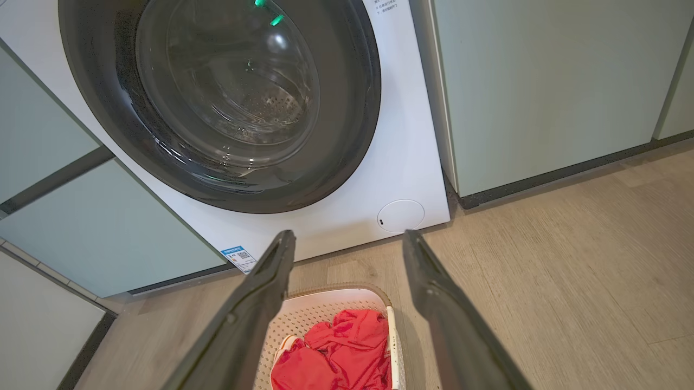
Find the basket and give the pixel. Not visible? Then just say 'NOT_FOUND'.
x=320, y=306

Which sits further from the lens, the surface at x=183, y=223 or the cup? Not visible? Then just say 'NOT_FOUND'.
NOT_FOUND

